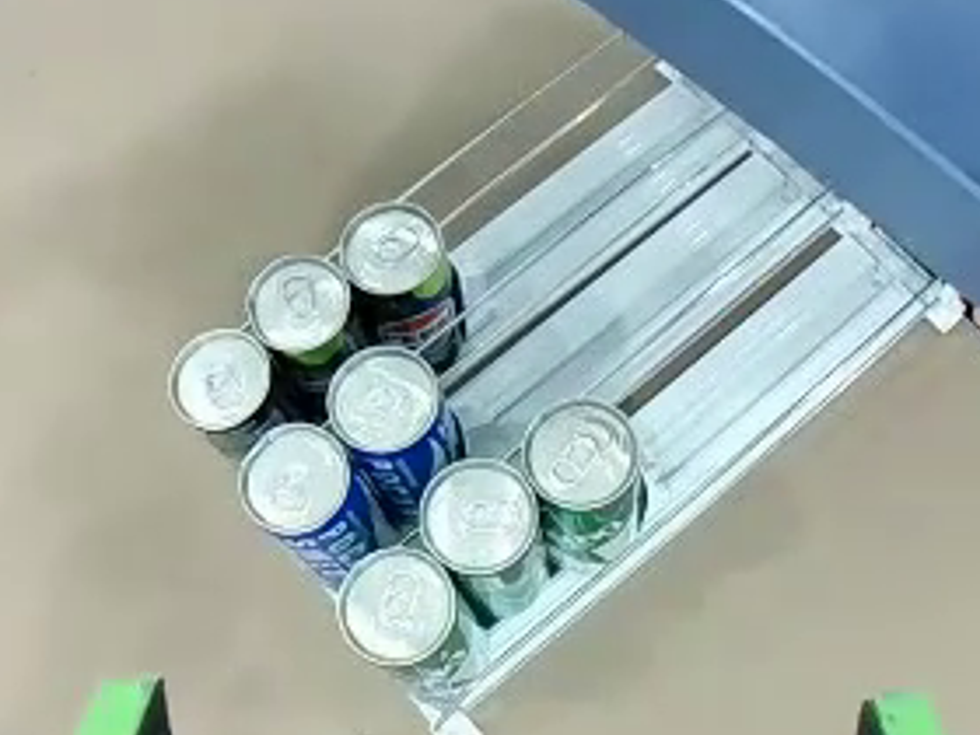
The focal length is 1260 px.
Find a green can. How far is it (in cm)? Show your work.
Location: (582, 449)
Edges: (537, 491), (640, 472)
Span in pixels = √((640 − 537)² + (491 − 472)²) = 105 px
True span ≈ 4.6 cm
Depth = focal length × true span ÷ span in pixels = 1260 × 4.6 ÷ 105 = 55.2 cm
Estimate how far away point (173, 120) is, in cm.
81.2
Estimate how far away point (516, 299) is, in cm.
72.8
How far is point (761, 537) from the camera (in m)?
0.666
